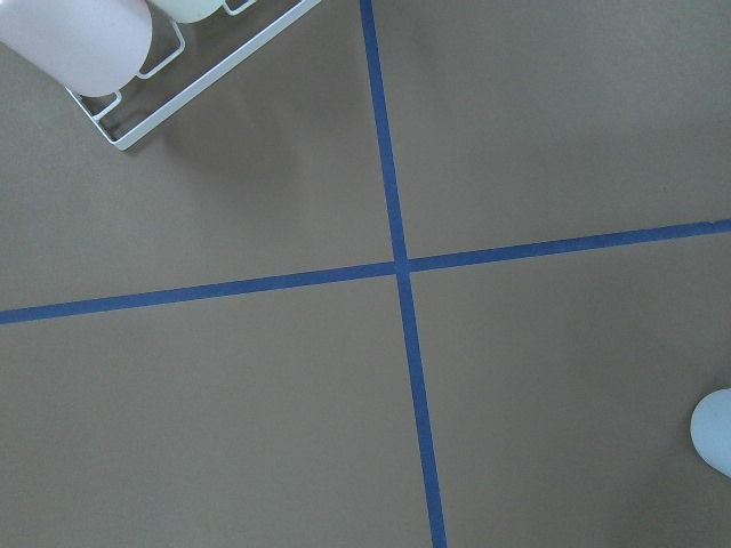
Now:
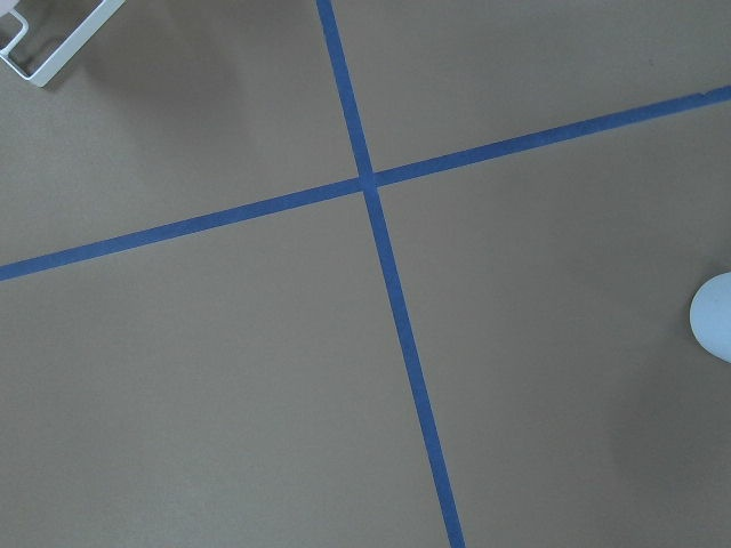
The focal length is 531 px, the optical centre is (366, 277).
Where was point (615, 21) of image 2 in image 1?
[635, 151]
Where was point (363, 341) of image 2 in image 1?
[381, 414]
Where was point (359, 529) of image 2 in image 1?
out of view
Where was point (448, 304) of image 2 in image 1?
[464, 387]
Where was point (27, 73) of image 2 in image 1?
[113, 138]
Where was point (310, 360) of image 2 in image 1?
[329, 425]
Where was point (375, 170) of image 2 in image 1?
[409, 257]
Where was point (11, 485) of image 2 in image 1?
[29, 514]
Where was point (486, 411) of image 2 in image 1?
[490, 496]
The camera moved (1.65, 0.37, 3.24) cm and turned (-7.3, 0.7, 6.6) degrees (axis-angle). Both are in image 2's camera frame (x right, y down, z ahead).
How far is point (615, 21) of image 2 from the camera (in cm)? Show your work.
In image 1: (635, 151)
Lens distortion: small
Corrected for the turn = (635, 151) rotated by (7.3, -0.7, -6.6) degrees = (618, 47)
Disparity in y = 47 - 21 = 26 px
Pixels from centre = 47 - 277 = -230 px
Depth = (focal length * move down - pixels from centre * move ahead) / disparity = (531 * 0.37 - (-230) * 3.24) / 26 = (196.47 - (-745.2)) / 26 = 941.67 / 26 = 36.2 cm
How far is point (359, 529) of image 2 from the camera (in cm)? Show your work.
In image 1: out of view, so can't triangulate
Depth: about 36.5 cm
